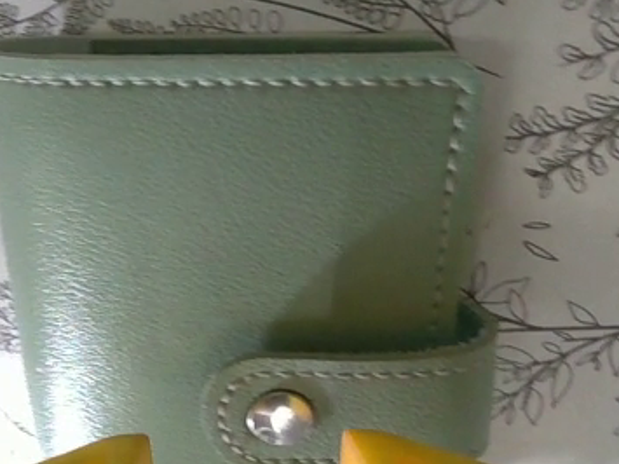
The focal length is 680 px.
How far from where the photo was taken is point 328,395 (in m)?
0.10

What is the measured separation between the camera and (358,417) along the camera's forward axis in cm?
10.6

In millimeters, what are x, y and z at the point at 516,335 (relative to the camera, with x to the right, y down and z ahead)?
(35, 17, 120)

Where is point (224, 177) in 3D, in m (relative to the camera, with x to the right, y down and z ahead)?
(-0.012, -0.008, 0.094)

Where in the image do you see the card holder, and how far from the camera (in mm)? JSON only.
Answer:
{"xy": [217, 224], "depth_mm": 97}

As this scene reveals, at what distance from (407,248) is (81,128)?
1.93 inches

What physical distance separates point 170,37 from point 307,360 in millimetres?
55

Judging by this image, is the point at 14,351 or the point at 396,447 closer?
the point at 396,447

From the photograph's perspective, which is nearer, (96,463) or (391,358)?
(96,463)

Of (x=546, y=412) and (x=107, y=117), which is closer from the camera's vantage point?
(x=107, y=117)

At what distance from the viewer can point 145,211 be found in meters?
0.10

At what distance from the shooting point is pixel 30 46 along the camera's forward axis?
0.11 meters

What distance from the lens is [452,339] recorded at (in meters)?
0.11

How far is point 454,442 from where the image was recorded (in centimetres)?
10.9

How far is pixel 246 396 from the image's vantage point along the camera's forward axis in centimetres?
10.4

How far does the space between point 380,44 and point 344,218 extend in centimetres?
2.8

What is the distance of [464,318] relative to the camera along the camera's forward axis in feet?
0.37
